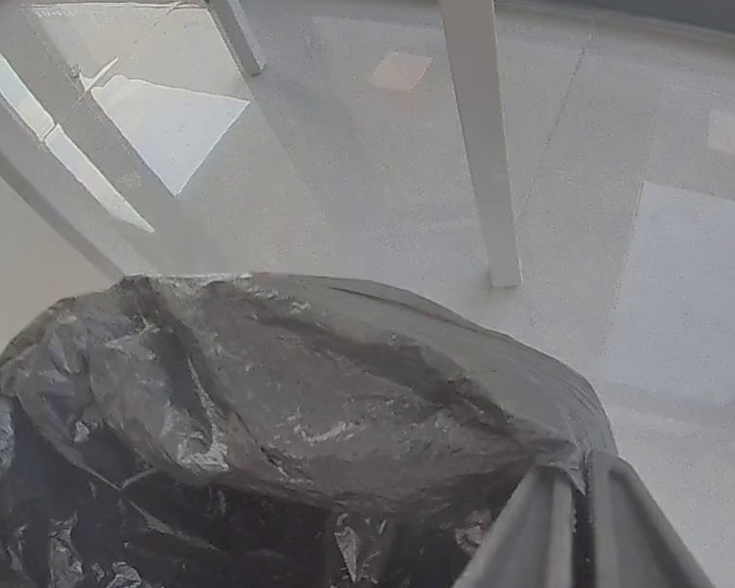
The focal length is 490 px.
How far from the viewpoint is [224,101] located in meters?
0.670

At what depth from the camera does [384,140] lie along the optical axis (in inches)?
21.30

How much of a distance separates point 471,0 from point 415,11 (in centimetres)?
54.6

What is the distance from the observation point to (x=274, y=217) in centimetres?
53.6

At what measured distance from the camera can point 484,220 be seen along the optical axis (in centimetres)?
32.7

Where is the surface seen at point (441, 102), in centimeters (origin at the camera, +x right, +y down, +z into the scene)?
(7.7, -22.3, 54.7)

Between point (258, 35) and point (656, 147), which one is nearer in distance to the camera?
point (656, 147)

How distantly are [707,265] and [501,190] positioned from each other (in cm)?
22.1

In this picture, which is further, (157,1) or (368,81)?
(157,1)

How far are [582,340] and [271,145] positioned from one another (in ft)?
1.382

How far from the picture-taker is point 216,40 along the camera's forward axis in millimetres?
768

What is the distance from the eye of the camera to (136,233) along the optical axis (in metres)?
0.593

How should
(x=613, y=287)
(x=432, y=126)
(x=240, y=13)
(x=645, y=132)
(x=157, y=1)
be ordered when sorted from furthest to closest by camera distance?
(x=157, y=1) → (x=240, y=13) → (x=432, y=126) → (x=645, y=132) → (x=613, y=287)

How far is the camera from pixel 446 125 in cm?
52.6

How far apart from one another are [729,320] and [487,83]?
0.290 meters

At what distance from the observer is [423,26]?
0.632 meters

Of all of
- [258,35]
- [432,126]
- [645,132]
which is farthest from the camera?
[258,35]

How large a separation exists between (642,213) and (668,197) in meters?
0.034

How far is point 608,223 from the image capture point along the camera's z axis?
0.407 metres

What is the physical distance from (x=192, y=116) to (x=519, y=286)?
51.7 centimetres

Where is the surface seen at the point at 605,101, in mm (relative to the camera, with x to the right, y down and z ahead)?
(257, -217, 474)

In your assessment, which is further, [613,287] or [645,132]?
[645,132]

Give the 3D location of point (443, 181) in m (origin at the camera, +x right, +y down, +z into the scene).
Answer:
(0.074, -0.114, 0.489)
